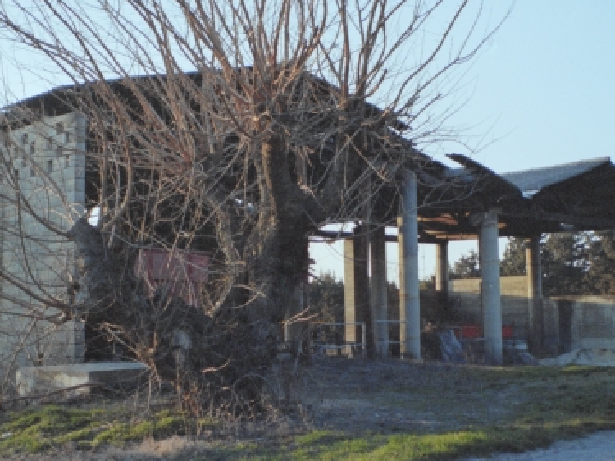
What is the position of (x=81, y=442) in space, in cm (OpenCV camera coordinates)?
(-229, 214, 869)

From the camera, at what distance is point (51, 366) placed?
1253 centimetres

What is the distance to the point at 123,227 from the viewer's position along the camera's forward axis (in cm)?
988

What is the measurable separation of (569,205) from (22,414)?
19.4 metres

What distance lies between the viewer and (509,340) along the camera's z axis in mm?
25727

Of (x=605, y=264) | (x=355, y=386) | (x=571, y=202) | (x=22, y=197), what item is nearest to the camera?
(x=22, y=197)

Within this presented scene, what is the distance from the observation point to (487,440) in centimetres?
836

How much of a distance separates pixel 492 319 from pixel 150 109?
640 inches

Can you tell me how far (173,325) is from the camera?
9010 millimetres

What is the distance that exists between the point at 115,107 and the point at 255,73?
1.38 m

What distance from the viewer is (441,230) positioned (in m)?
28.8

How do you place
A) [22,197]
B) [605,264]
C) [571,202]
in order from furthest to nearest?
[605,264], [571,202], [22,197]

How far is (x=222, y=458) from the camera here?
7.82 metres

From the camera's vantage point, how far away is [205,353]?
30.2 feet

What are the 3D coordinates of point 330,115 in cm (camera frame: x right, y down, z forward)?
(23, -116, 865)

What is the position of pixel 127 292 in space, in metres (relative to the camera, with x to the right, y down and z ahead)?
(-1.85, 0.64, 8.80)

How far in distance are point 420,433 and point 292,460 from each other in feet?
6.86

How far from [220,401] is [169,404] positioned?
1.01 m

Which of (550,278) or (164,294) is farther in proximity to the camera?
(550,278)

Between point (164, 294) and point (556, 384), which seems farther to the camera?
point (556, 384)

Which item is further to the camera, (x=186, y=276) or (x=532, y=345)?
(x=532, y=345)

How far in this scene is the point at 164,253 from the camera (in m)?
9.39

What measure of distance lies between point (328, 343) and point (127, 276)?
50.6ft
